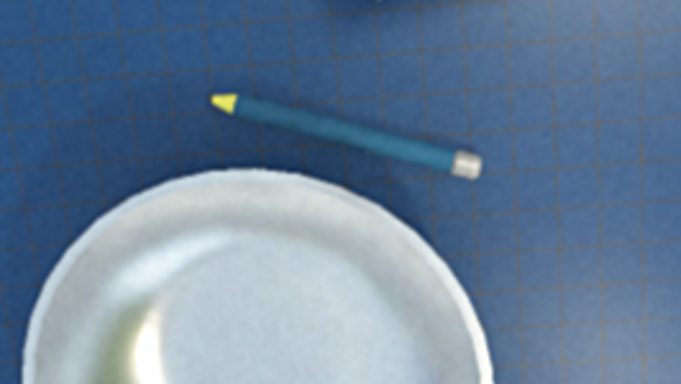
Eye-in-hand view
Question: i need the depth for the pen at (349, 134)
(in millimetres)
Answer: 210 mm

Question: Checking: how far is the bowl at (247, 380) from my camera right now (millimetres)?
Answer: 234 mm

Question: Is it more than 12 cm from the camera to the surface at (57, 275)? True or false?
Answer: true

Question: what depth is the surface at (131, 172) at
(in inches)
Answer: 8.9 in

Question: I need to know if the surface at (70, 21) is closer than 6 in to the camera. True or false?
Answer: false

